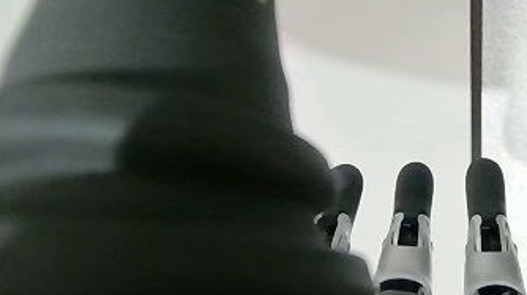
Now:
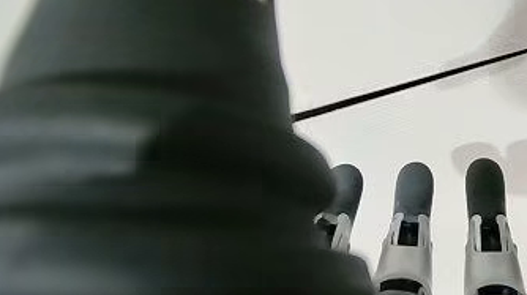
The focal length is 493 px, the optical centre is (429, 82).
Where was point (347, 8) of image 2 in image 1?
out of view
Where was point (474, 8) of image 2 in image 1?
out of view
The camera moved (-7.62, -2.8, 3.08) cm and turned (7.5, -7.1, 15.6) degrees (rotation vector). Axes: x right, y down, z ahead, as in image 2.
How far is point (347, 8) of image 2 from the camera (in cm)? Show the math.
Same point in image 1: out of view, so can't triangulate
Depth by eye ~ 23.7 cm
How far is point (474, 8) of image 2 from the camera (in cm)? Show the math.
Same point in image 1: out of view, so can't triangulate
Depth by eye ~ 34.1 cm
